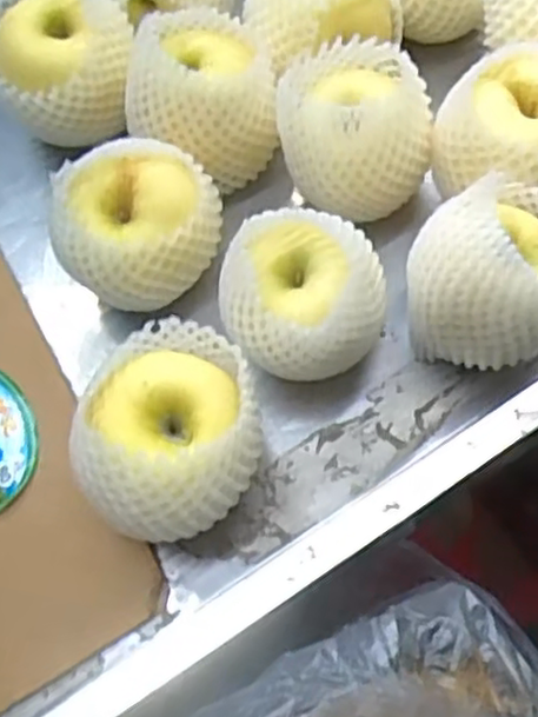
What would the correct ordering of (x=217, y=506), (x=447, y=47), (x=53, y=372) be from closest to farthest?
(x=217, y=506) < (x=53, y=372) < (x=447, y=47)

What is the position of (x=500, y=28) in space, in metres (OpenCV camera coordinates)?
(0.138, -0.196, 0.476)

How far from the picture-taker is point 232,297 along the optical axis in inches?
16.50

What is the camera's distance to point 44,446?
452mm

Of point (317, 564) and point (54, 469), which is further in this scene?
point (54, 469)

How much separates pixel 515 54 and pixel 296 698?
345 mm

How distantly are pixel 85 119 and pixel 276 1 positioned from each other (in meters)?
0.136

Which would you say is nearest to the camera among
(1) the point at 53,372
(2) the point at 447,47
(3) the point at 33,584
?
(3) the point at 33,584

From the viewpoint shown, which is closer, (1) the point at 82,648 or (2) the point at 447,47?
(1) the point at 82,648

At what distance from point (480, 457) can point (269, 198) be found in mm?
225

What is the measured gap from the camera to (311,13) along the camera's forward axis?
477mm

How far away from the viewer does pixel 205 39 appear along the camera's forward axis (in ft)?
1.595

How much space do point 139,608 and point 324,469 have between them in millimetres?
117

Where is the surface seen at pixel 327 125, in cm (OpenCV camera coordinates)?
(3.2, -12.7, 44.2)

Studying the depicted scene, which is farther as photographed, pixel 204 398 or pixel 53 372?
pixel 53 372

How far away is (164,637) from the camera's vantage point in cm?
40.6

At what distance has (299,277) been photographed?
417 mm

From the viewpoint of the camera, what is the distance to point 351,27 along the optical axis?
1.609 ft

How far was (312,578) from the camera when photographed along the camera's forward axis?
0.388m

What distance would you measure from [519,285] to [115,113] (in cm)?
27.9

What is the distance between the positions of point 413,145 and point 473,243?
8.8cm

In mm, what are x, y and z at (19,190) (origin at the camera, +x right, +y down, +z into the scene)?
(-165, -112, 553)

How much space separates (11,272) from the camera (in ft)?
1.683
